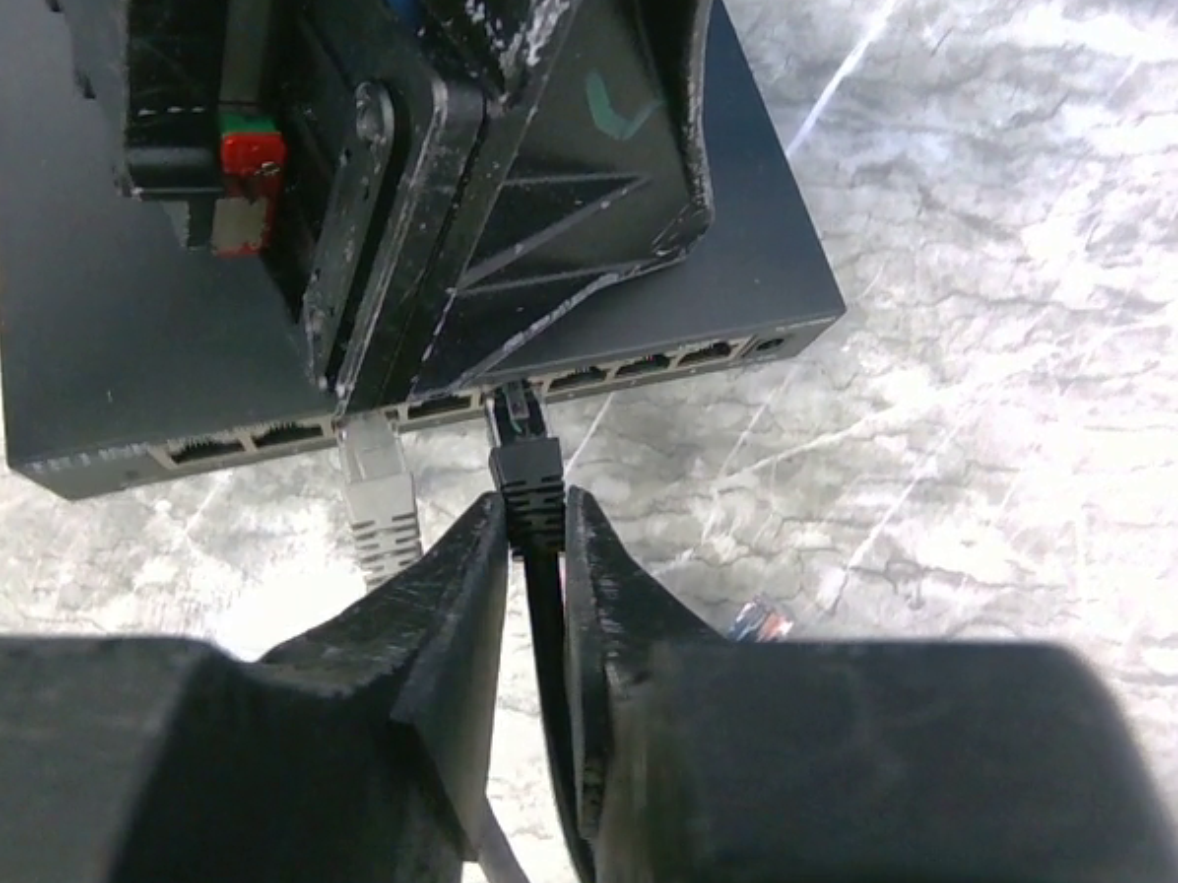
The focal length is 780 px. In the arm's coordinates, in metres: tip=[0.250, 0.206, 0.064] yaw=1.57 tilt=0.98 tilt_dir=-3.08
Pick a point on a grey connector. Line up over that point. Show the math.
Grey connector: pixel (379, 489)
Spot straight below the gripper: (534, 511)
Offset right in the image ~ -0.028 m
Offset up in the image ~ 0.004 m
Image right, in the arm's axes = (cos(yaw), sin(yaw)) = (cos(1.57), sin(1.57)) = (0.001, 1.000)
Image up, in the arm's axes = (-sin(yaw), cos(yaw)) = (-1.000, 0.001)
Move = offset right * image right + offset up * image up = -0.028 * (0.001, 1.000) + 0.004 * (-1.000, 0.001) = (-0.004, -0.028) m
New position = tip + move = (0.250, 0.206) + (-0.004, -0.028) = (0.246, 0.178) m
Length of the move = sqrt((-0.004)**2 + (-0.028)**2) = 0.028 m
Lined up to begin with (within 0.02 m)? 0.028 >= 0.02, so no
